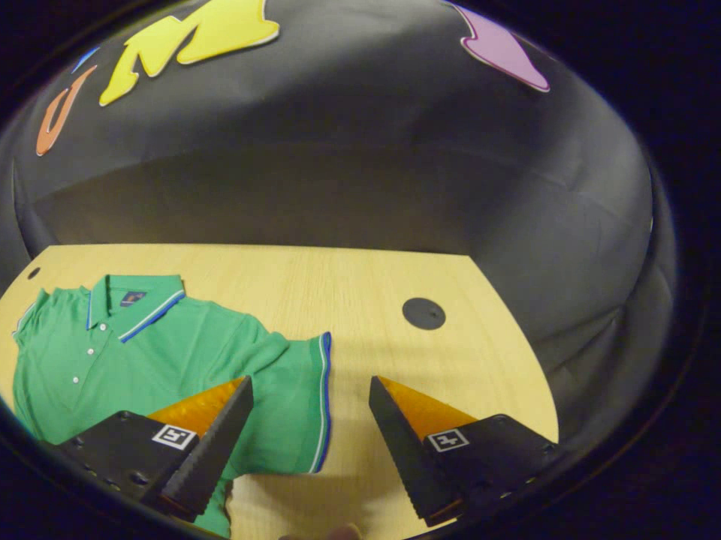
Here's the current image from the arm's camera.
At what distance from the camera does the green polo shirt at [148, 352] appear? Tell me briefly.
The depth of the green polo shirt at [148, 352] is 0.153 m.

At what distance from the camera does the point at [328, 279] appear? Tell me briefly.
The depth of the point at [328, 279] is 0.310 m.

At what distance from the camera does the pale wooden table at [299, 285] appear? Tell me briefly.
The depth of the pale wooden table at [299, 285] is 0.291 m.

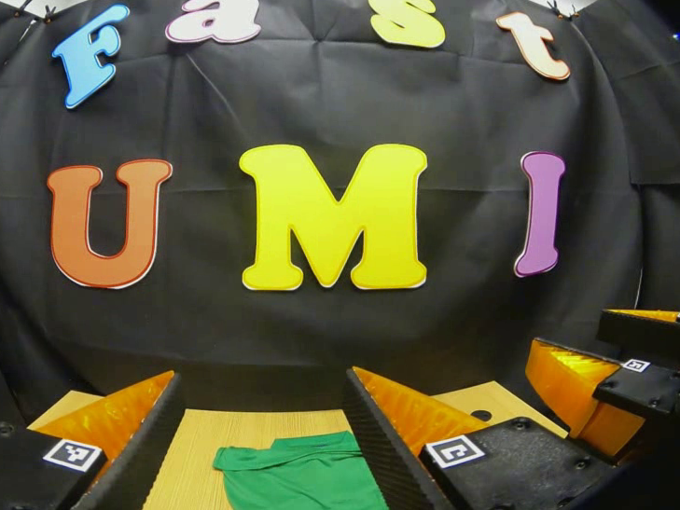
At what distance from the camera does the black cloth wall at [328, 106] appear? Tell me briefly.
The depth of the black cloth wall at [328, 106] is 0.450 m.

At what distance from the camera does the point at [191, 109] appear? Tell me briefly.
The depth of the point at [191, 109] is 0.393 m.

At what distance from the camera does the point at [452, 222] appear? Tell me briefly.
The depth of the point at [452, 222] is 0.549 m.

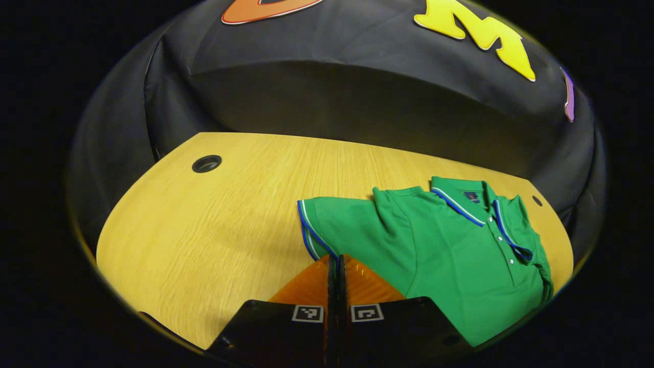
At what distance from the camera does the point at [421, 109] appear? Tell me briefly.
The depth of the point at [421, 109] is 0.247 m.

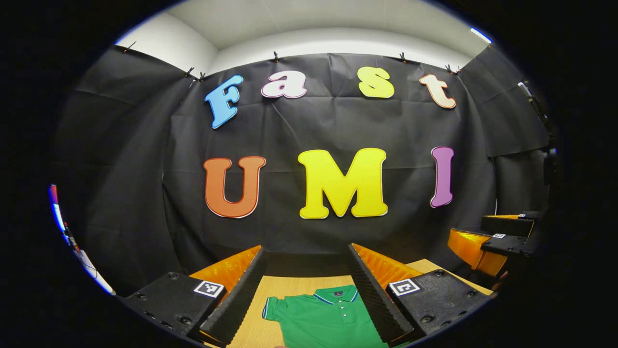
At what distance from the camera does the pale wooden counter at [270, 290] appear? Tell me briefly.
The depth of the pale wooden counter at [270, 290] is 0.411 m.

